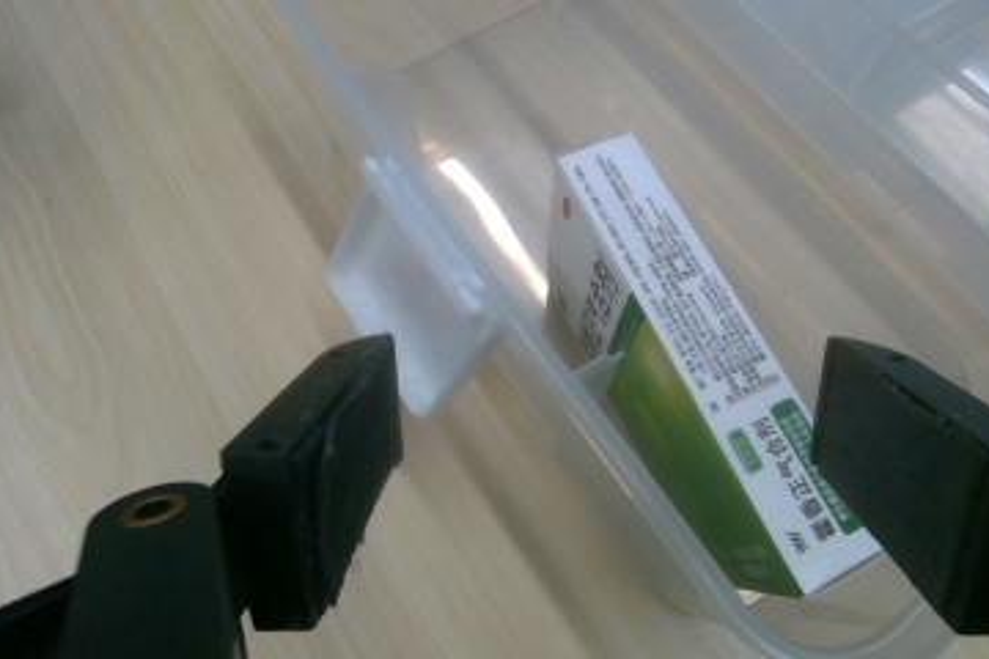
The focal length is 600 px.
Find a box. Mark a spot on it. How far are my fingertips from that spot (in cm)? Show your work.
Where the fingertips would meet: at (598, 364), depth ~ 11.2 cm
Box: at (704, 396), depth ~ 15.6 cm
Ahead = object depth - fingertip depth = 15.6 - 11.2 = 4.4 cm
Right of the fingertips ~ 3.1 cm
Down from the fingertips ~ 1.1 cm
Total distance = sqrt(ahead**2 + right**2 + down**2) = sqrt(4.4**2 + 3.1**2 + 1.1**2) = 5.5 cm
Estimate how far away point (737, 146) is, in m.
0.304
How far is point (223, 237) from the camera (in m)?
0.277
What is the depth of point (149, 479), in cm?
23.8
